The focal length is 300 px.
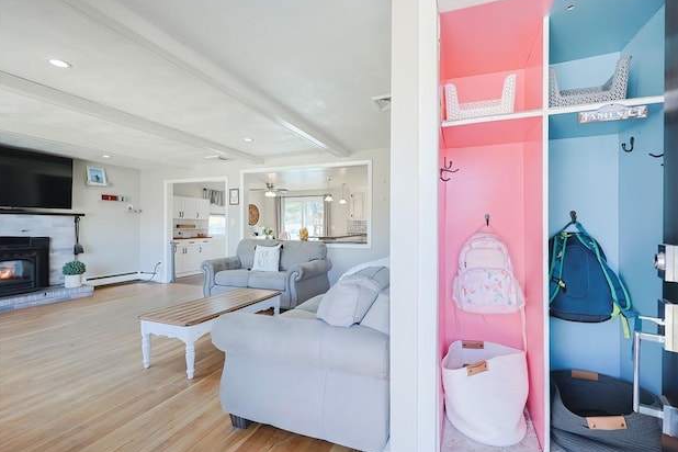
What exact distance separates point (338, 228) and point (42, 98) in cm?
772

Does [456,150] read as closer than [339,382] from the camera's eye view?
No

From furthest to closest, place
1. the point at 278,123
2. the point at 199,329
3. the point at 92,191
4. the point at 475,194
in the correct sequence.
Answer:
the point at 92,191 > the point at 278,123 > the point at 199,329 > the point at 475,194

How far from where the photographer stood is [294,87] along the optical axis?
271 cm

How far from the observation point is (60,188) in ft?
17.0

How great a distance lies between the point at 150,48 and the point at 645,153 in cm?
288

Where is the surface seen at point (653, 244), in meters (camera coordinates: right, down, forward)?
(1.38, 0.08, 1.32)

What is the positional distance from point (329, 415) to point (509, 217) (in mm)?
1473

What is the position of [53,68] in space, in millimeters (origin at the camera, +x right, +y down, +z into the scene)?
(-2210, -1220, 2386)

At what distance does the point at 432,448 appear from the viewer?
3.97 ft

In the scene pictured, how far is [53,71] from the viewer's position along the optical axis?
7.99 ft

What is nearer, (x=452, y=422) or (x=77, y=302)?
(x=452, y=422)

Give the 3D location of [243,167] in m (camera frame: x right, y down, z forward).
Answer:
(-1.84, -1.13, 5.87)

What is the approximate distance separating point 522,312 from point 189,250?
721 cm

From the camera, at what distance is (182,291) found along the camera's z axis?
5567mm

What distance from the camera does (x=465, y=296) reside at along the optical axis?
1.69m

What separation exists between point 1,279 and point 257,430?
5.41 m

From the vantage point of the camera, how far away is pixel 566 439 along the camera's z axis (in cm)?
132

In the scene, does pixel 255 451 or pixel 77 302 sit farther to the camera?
pixel 77 302

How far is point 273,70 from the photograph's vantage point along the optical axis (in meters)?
2.42

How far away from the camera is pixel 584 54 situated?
157 cm

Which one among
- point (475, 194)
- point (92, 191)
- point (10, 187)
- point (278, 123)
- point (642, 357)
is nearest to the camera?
point (642, 357)

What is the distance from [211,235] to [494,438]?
820 centimetres
